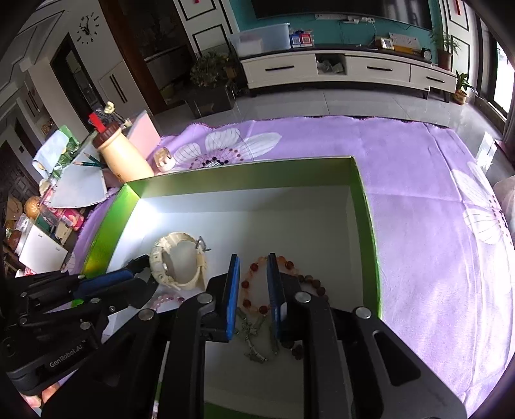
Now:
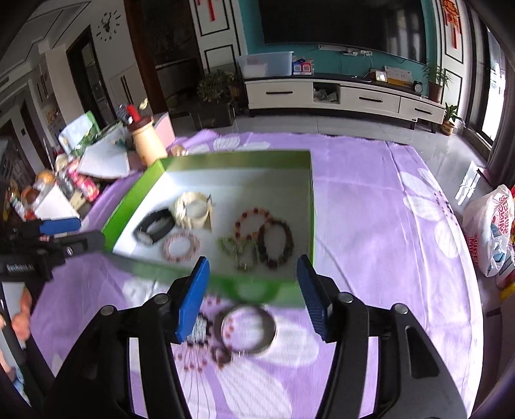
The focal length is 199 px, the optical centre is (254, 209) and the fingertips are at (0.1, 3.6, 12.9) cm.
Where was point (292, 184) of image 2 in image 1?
[324, 206]
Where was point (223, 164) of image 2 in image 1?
[218, 183]
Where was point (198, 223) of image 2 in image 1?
[187, 285]
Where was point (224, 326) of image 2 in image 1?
out of view
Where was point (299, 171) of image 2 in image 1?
[337, 188]
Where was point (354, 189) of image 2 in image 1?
[408, 204]
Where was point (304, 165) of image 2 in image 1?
[345, 181]
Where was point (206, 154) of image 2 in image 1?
[193, 170]
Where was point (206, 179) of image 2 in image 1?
[197, 205]
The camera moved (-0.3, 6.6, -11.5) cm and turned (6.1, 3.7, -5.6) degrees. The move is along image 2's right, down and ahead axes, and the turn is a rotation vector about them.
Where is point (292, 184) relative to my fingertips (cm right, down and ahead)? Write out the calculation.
In image 1: (324, 206)
Lens distortion: small
With the camera's turn undone = (324, 206) rotated by (-6.1, -3.7, 5.6) degrees = (309, 233)
Parallax in y = 233 - 184 = 49 px
Pixels from centre = 233 - 209 = 24 px
Depth = (focal length * move down - pixels from centre * move ahead) / parallax = (199 * 6.6 - 24 * (-11.5)) / 49 = (1313.4 - (-276)) / 49 = 1589.4 / 49 = 32.4 cm
Right of the camera ~ 6.4 cm
Down from the camera ~ -4.2 cm
From the fingertips = (right, down, depth) - fingertips = (6.4, -4.2, 32.4) - (0.1, 3.6, 12.9) = (6.3, -7.8, 19.5) cm
If I closed now, would that point be between the fingertips? no
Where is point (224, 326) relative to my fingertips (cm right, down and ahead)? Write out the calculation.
In image 1: out of view, so can't triangulate
Depth by eye ~ 18.9 cm
Right of the camera ~ -3.3 cm
Down from the camera ~ 12.9 cm
From the fingertips = (right, down, depth) - fingertips = (-3.3, 12.9, 18.9) - (0.1, 3.6, 12.9) = (-3.4, 9.3, 6.0) cm
If I closed now, would that point be between the fingertips? no
